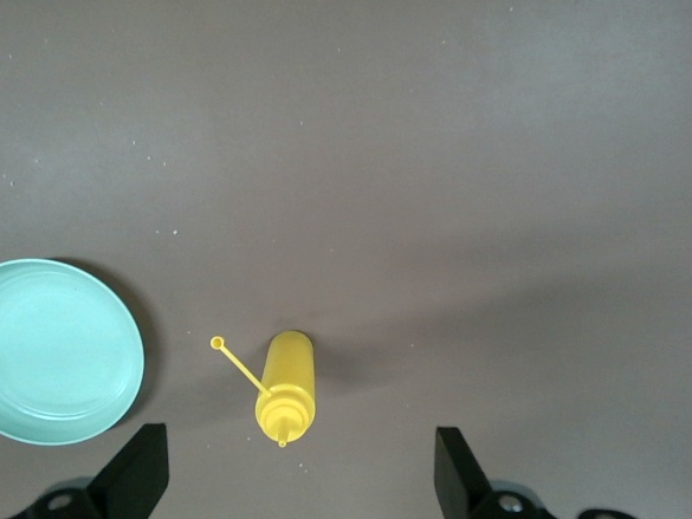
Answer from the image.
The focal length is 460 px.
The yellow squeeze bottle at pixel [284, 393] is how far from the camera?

14.0 inches

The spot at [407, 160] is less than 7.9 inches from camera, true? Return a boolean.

false

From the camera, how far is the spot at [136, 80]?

17.3 inches

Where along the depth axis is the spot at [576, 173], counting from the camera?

19.2 inches

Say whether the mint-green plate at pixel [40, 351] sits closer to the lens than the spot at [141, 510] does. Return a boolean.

false

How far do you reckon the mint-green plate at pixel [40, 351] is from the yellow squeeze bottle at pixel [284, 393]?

11.7 inches

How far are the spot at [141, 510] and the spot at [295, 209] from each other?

14.3 inches

